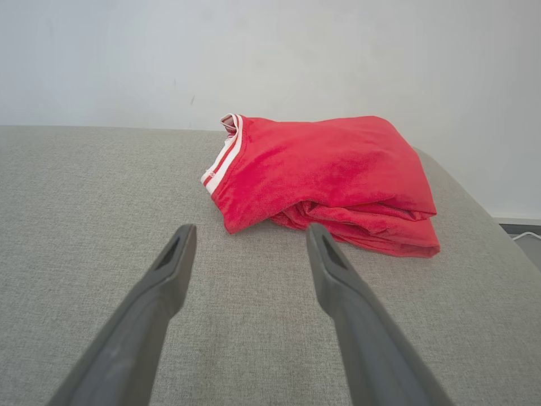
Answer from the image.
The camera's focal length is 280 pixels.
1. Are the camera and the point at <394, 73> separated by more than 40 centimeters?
Yes.
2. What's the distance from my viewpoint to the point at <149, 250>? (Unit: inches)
9.1
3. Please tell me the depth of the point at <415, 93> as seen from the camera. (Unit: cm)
60.2
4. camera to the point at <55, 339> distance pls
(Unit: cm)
17.8
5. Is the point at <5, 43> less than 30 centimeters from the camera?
No.
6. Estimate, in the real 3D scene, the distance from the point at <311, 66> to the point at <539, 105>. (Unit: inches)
21.6
